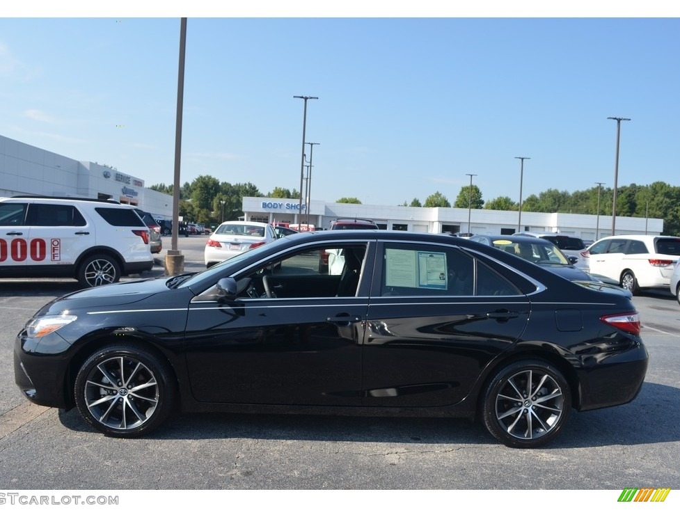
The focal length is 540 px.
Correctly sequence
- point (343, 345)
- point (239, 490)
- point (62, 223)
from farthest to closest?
1. point (62, 223)
2. point (343, 345)
3. point (239, 490)

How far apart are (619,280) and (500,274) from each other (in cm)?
1292

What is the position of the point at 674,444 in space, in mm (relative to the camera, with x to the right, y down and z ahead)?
(2692, 1526, 4386)

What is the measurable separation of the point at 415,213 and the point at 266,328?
75.0 metres

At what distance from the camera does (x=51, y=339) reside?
400 cm

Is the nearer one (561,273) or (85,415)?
(85,415)

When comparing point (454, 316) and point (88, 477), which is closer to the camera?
point (88, 477)

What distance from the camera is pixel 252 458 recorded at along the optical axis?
3.79 metres

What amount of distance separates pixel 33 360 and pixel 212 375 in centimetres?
134

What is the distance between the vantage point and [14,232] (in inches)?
396

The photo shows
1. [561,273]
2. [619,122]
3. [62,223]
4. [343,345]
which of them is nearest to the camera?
[343,345]

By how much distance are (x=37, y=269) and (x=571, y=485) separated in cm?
1000

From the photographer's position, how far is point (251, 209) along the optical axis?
7309 centimetres

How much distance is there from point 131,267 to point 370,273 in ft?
26.6

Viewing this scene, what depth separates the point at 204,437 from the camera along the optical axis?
4.09 meters

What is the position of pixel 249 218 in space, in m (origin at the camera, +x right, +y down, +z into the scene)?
(-12.93, -5.26, 76.89)

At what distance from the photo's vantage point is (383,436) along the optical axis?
429cm

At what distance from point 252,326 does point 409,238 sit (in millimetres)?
1447

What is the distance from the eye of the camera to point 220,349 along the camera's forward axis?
3968 millimetres

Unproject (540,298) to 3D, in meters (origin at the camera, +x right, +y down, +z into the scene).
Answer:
(1.56, 0.34, 4.23)

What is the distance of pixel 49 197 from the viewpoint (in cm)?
1057

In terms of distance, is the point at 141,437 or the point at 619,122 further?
the point at 619,122

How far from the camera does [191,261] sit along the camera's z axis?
66.2ft
